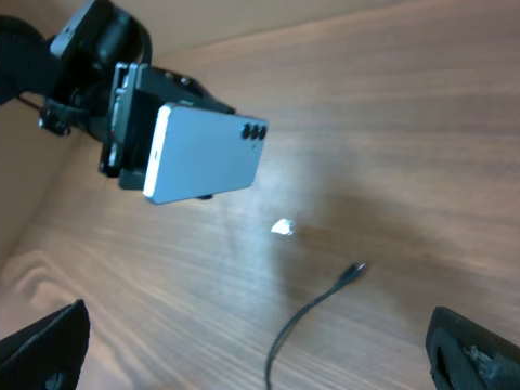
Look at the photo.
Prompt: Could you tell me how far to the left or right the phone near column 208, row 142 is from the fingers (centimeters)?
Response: 4.0 to the left

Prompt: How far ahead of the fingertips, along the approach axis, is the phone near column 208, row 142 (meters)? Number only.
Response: 0.192

